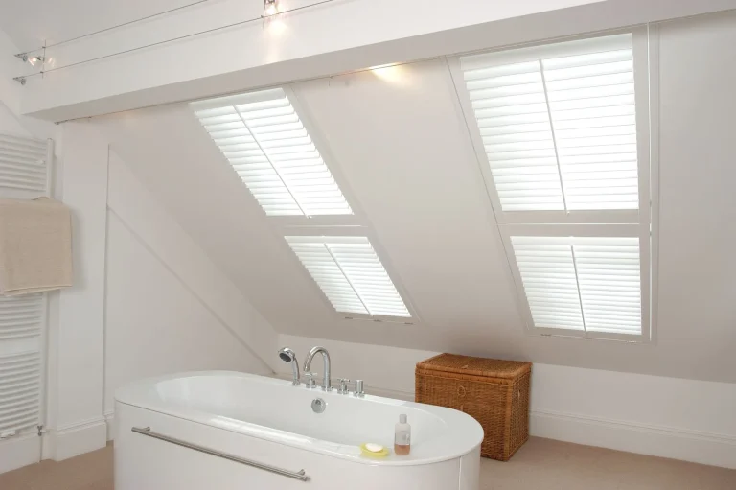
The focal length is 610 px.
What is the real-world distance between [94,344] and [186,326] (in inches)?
31.9

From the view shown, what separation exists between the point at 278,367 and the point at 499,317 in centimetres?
221

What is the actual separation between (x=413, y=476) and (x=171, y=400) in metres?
1.65

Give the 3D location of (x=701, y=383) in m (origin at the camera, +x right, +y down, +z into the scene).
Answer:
(1.99, 0.83, 3.64)

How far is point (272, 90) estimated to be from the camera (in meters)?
3.13

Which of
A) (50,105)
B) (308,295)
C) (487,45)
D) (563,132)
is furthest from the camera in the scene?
(308,295)

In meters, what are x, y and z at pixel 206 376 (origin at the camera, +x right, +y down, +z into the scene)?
(-0.92, 0.75, 3.48)

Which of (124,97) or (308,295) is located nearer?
(124,97)

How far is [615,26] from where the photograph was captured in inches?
81.0

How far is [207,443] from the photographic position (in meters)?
2.64

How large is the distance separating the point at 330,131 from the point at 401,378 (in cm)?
226

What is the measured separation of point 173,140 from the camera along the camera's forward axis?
12.1 ft

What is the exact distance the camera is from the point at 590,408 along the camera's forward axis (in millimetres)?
3943

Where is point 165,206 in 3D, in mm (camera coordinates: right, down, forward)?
(-1435, -271, 4305)

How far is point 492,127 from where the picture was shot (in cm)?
280

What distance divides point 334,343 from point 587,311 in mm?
2179

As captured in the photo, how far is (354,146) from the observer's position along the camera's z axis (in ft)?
10.5

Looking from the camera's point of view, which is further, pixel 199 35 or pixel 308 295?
pixel 308 295

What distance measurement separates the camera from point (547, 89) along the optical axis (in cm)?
261

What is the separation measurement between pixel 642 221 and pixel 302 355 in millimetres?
3122

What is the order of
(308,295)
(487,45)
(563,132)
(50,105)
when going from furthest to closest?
1. (308,295)
2. (50,105)
3. (563,132)
4. (487,45)

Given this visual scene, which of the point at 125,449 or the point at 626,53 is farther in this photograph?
the point at 125,449

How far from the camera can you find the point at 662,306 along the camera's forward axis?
10.8 ft
